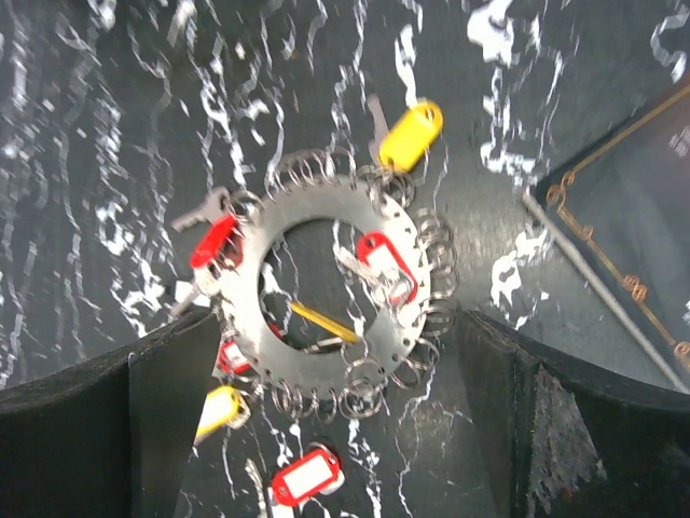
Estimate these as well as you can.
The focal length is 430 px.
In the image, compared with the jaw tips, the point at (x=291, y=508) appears lower.
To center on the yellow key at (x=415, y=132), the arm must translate right.
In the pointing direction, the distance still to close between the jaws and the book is 76 mm.
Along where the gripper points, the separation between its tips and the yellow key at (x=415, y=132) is 138 mm.
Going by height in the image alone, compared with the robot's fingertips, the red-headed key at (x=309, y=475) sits lower.
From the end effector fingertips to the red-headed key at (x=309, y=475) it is 164 mm.
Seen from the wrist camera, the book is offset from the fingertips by 148 mm to the right.
